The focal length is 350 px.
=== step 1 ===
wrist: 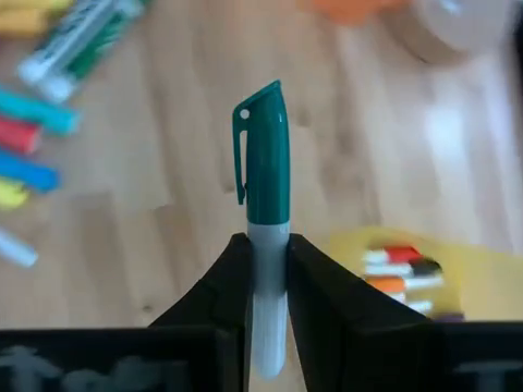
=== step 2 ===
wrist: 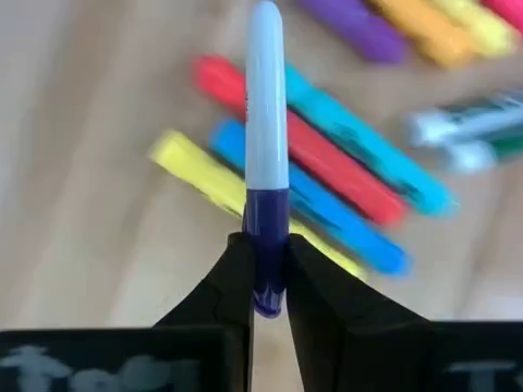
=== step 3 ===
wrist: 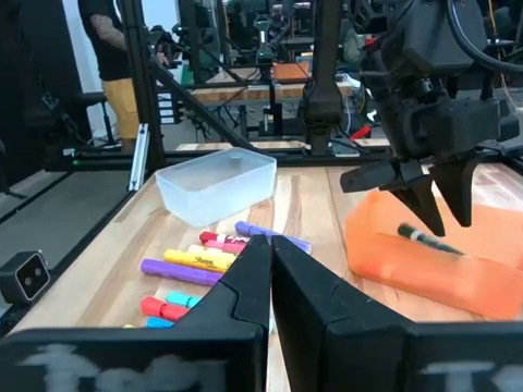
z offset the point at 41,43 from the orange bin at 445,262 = 256.0 cm
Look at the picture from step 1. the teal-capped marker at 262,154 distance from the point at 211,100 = 21.0 cm
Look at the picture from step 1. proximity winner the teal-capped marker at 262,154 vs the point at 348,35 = the teal-capped marker at 262,154
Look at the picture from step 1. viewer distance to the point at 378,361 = 5.2 cm
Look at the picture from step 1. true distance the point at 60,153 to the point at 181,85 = 10.5 cm
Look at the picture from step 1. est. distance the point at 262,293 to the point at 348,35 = 30.6 cm
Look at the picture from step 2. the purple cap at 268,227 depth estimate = 9.6 cm
